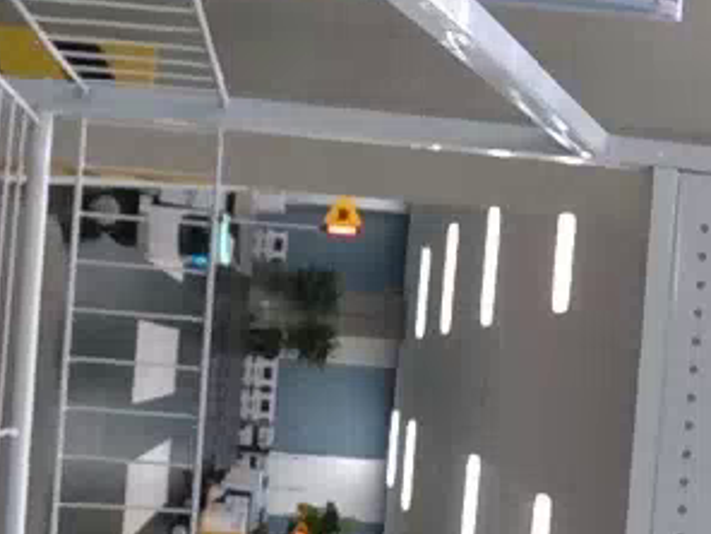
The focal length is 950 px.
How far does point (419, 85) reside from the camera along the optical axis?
158.1cm

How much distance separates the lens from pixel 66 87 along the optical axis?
0.526 m

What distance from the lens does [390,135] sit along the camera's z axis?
1.748 feet

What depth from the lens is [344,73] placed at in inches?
62.21

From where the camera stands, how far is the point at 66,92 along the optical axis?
0.526 m

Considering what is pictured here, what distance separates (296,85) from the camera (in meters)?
1.576
